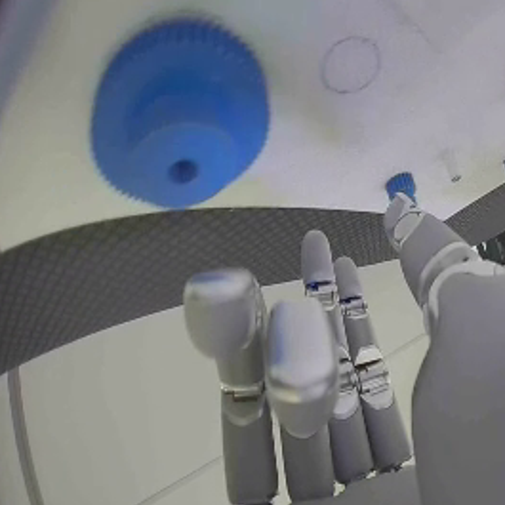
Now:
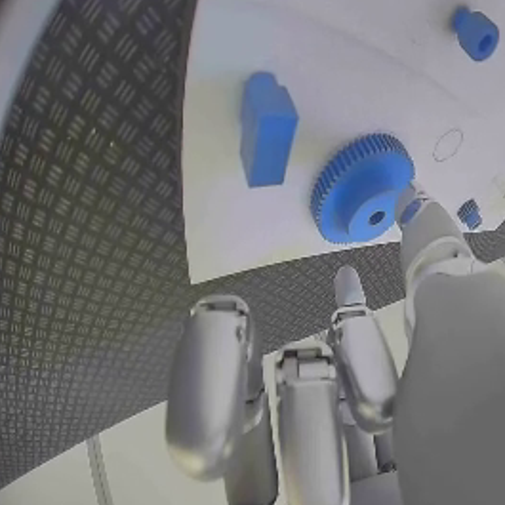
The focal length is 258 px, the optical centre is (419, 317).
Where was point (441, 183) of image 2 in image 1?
[349, 135]
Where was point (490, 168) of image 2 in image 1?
[437, 135]
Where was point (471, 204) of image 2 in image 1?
[405, 180]
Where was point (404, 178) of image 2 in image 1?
[229, 103]
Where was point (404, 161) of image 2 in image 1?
[230, 70]
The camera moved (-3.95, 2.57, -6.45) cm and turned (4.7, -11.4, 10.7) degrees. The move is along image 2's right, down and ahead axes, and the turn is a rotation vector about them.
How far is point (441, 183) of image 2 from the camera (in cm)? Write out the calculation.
Same point in image 1: (349, 135)
Lens distortion: too large to triangulate
Estimated depth ≈ 18.8 cm
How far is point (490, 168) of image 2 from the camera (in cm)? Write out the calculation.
Same point in image 1: (437, 135)
Lens distortion: too large to triangulate
Estimated depth ≈ 21.1 cm
